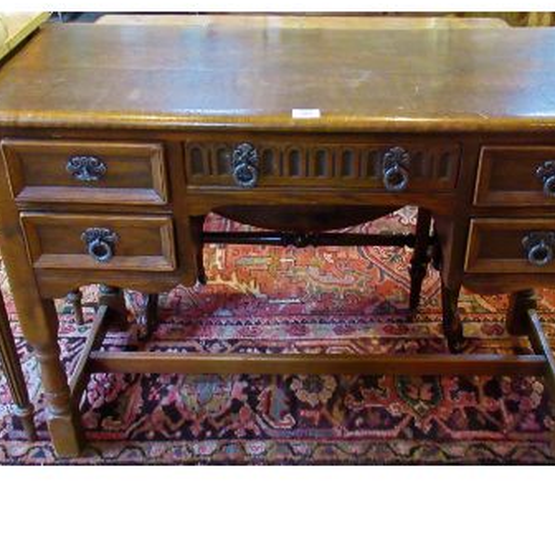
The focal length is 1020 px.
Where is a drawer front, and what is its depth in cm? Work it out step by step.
Location: (321, 166)
Edge pixels: (185, 162), (456, 169)
Size in the image = √((456 − 185)² + (169 − 162)²) = 271 px
True size ≈ 45.5 cm
Depth = focal length × true size ÷ size in the image = 1020 × 45.5 ÷ 271 = 171.3 cm
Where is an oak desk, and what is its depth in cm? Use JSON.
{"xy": [326, 151], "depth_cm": 170.6}
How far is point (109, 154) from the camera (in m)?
1.703
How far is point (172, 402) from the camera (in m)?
2.203
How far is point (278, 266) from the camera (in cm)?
269.2
